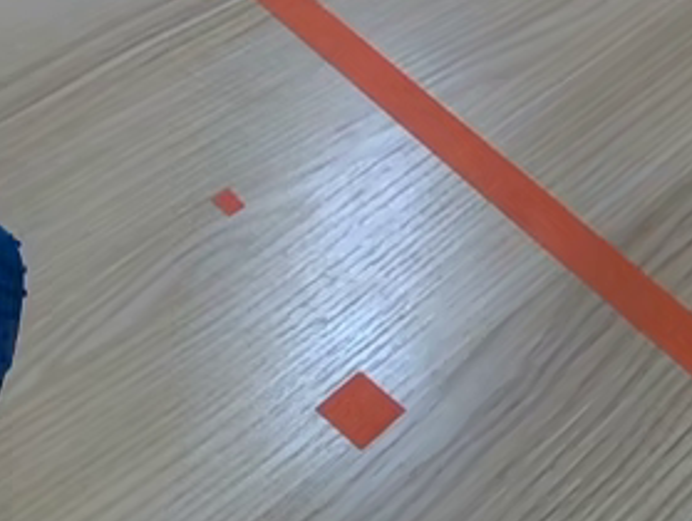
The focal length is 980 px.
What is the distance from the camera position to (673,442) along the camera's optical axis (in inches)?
11.92

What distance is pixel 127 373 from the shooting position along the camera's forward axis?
0.304 metres

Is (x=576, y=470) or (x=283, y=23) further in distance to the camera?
(x=283, y=23)

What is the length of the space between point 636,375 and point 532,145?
0.099m

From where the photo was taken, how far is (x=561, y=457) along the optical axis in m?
0.298

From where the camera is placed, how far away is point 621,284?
0.335 m

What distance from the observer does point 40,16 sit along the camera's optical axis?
0.388 meters

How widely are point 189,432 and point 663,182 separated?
0.643 feet

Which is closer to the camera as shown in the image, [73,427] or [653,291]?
[73,427]

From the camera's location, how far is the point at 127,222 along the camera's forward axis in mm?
335

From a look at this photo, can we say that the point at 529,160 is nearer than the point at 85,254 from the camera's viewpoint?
No

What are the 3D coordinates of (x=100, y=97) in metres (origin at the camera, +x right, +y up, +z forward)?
(-0.093, 0.062, 0.366)

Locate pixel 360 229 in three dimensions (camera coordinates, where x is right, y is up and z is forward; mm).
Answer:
(5, 11, 340)

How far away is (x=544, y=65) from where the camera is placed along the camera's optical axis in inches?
15.46

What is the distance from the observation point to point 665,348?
0.322 meters

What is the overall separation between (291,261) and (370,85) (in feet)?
0.292

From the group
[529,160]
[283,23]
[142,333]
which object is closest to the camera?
[142,333]

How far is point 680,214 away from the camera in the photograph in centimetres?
35.5

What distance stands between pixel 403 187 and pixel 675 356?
4.30 inches

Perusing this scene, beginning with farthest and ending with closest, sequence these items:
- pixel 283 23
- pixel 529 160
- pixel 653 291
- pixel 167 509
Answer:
1. pixel 283 23
2. pixel 529 160
3. pixel 653 291
4. pixel 167 509

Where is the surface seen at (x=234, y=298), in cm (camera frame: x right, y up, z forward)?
(-3.7, -1.2, 32.1)

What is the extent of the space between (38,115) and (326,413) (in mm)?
159

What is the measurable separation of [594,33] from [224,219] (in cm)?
18.0
